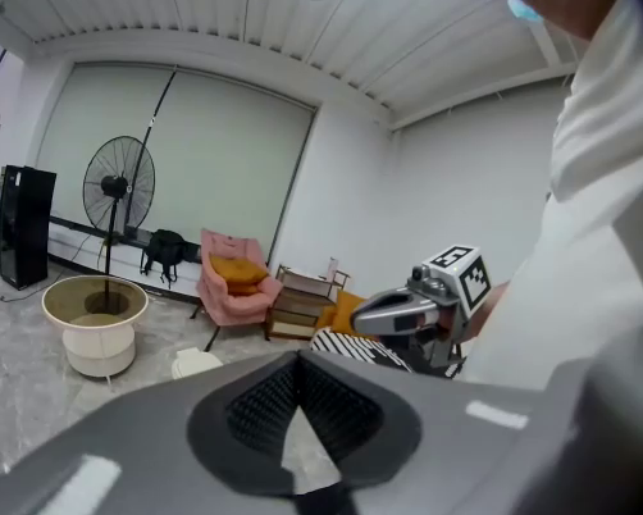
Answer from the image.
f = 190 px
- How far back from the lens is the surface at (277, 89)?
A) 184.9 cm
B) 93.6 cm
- A
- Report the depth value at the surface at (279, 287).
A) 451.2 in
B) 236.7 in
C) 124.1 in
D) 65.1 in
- D
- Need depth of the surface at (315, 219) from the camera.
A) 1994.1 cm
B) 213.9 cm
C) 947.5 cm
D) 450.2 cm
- B
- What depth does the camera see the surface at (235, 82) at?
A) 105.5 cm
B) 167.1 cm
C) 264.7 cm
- B
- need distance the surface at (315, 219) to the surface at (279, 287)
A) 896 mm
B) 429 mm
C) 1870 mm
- A
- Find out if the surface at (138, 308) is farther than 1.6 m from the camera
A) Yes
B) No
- B
